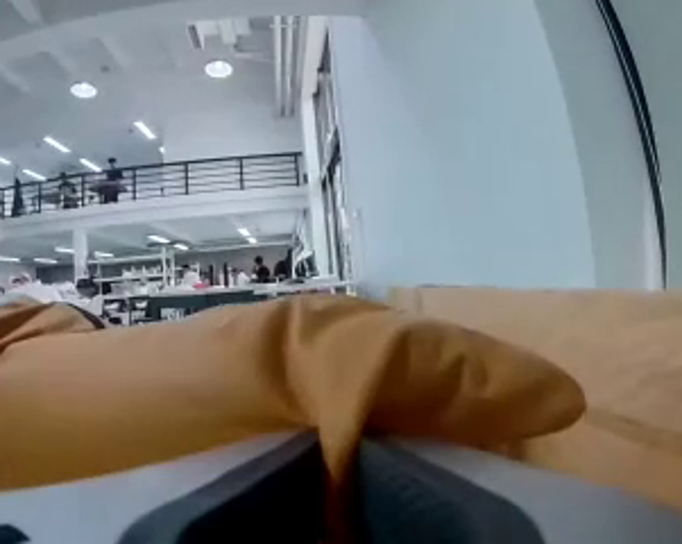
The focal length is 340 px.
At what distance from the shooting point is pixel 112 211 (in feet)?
16.443

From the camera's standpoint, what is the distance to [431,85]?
115.9 centimetres

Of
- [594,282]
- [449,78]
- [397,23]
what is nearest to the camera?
[594,282]

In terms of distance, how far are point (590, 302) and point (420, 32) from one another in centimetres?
118.0

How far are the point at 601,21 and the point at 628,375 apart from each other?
2.705 feet

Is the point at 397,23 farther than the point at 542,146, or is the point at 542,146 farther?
the point at 397,23

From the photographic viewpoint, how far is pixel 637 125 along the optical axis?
1.987 feet

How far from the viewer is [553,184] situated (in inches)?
26.21

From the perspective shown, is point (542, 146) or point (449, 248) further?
point (449, 248)

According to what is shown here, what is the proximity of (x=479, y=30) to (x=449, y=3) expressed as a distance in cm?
22.3

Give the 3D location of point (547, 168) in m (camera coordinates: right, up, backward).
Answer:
(0.462, 0.227, -0.677)

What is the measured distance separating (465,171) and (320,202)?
4274 millimetres

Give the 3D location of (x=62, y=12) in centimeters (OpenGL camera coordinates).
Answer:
(-163.0, 150.8, -132.4)

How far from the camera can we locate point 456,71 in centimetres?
97.6

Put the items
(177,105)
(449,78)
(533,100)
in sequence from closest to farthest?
(533,100) < (449,78) < (177,105)

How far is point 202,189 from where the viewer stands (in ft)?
17.124

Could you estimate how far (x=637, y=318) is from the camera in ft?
1.506

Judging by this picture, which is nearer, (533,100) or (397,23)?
(533,100)

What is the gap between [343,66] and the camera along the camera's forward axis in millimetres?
2539

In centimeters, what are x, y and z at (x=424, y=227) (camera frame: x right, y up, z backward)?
(35.1, 18.4, -139.4)

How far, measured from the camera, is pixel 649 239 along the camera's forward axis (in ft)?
1.985

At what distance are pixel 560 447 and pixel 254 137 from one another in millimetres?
5599

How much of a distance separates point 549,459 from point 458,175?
2.823 feet
